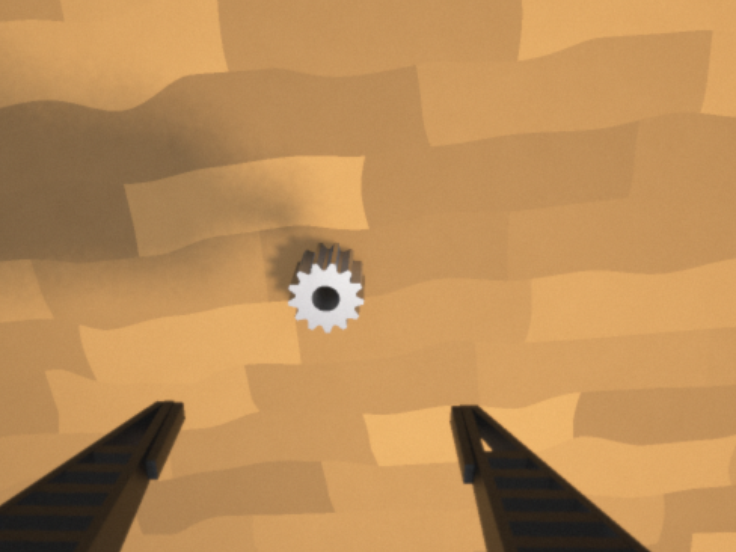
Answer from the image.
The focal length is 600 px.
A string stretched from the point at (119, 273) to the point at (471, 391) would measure 14 centimeters.
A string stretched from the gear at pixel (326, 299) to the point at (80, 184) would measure 9 centimeters.
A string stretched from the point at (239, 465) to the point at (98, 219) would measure 11 centimeters.
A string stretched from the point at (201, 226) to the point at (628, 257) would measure 15 centimeters.
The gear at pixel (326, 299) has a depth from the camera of 20 centimeters.
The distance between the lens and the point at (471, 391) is 23 centimeters.
